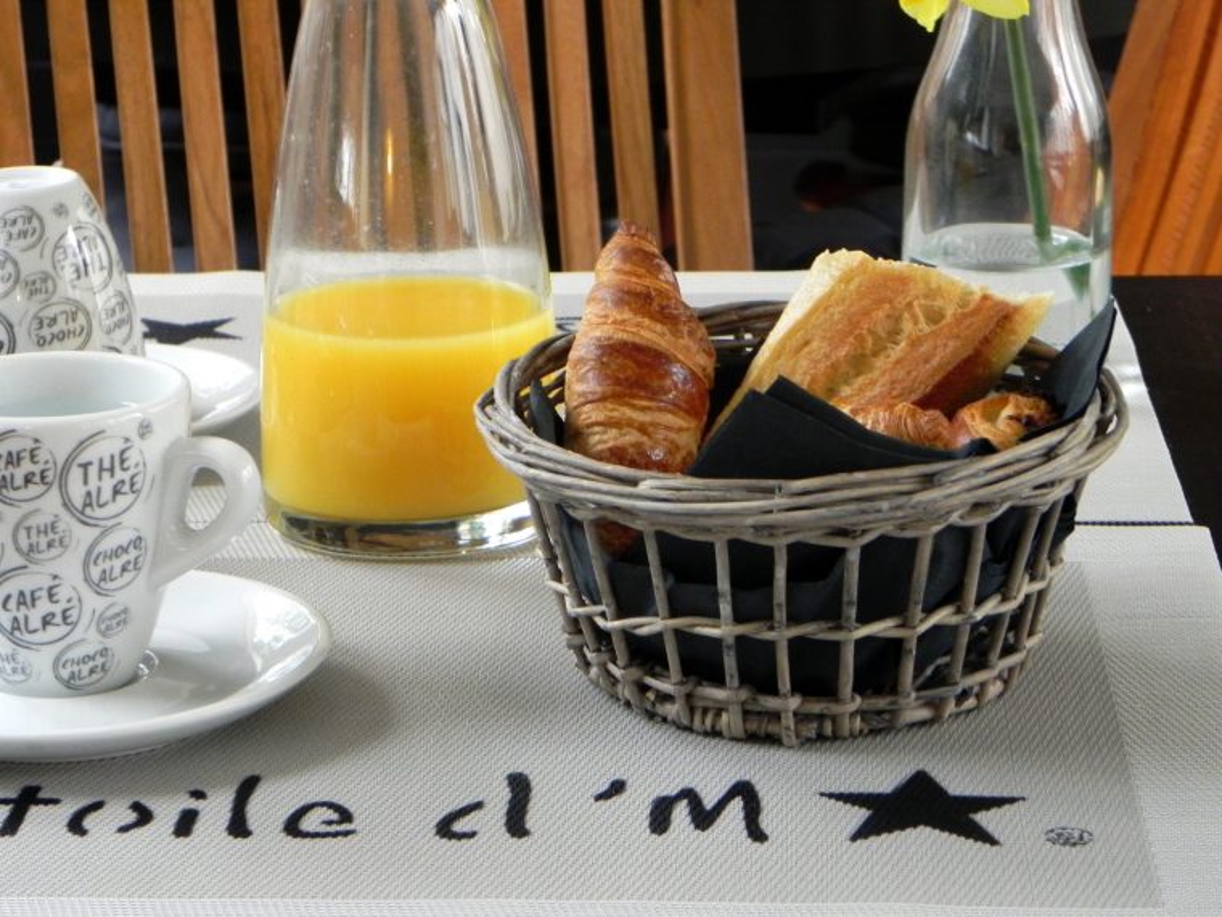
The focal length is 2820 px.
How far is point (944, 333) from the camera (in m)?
0.971
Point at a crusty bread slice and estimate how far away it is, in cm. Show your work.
Location: (891, 335)
Edge pixels: (762, 345), (1039, 322)
Apparent size = √((1039 − 762)² + (345 − 322)²) = 278 px
Actual size ≈ 9.6 cm
Distance = focal length × actual size ÷ apparent size = 2820 × 9.6 ÷ 278 = 97.4 cm
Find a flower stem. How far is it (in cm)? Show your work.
Location: (1028, 131)
Edge pixels: (1012, 20), (1045, 250)
Apparent size = √((1045 − 1012)² + (250 − 20)²) = 232 px
Actual size ≈ 9.6 cm
Distance = focal length × actual size ÷ apparent size = 2820 × 9.6 ÷ 232 = 116.7 cm
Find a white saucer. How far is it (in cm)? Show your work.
Location: (211, 383)
Edge pixels: (145, 341), (250, 409)
Apparent size = √((250 − 145)² + (409 − 341)²) = 125 px
Actual size ≈ 5.3 cm
Distance = focal length × actual size ÷ apparent size = 2820 × 5.3 ÷ 125 = 119.6 cm
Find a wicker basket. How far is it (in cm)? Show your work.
Location: (799, 522)
Edge pixels: (544, 555), (1050, 579)
Apparent size = √((1050 − 544)² + (579 − 555)²) = 507 px
Actual size ≈ 15.9 cm
Distance = focal length × actual size ÷ apparent size = 2820 × 15.9 ÷ 507 = 88.4 cm
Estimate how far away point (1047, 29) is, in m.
1.194
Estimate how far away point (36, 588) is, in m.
0.908
